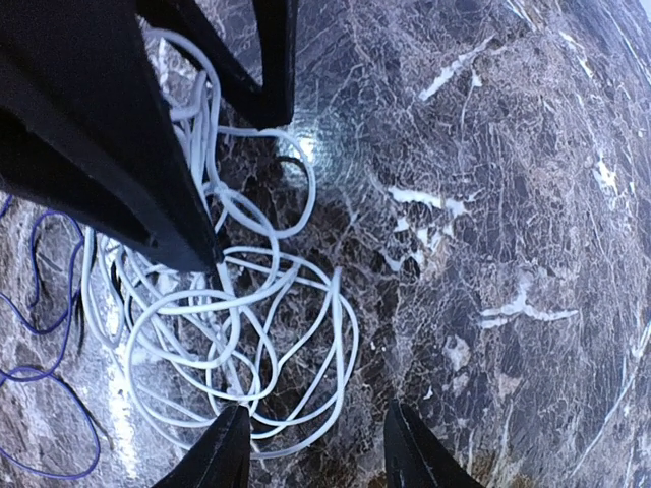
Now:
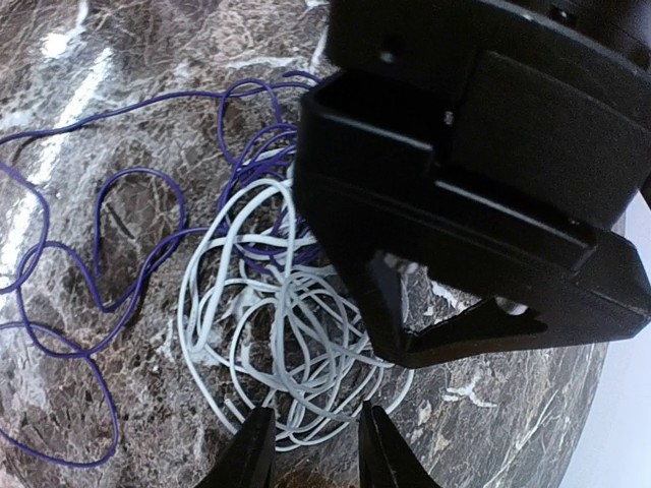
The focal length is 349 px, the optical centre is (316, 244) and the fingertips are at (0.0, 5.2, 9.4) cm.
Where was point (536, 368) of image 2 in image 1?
[618, 245]
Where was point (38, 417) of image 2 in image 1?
[48, 446]
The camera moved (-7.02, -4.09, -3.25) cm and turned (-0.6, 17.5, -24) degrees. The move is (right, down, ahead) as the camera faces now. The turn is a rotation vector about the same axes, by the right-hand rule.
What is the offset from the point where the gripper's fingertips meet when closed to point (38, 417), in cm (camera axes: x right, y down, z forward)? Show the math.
In image 1: (48, 446)
Lens distortion: too large to triangulate
Depth ≈ 9.8 cm
Right of the camera ≈ -11.2 cm
Down from the camera ≈ 7.0 cm
Offset = (right, down, depth) − fingertips = (-11.2, 7.0, 9.8) − (0.0, 5.2, 9.4) = (-11.2, 1.8, 0.4) cm
Would closing now pinch that exact spot? no
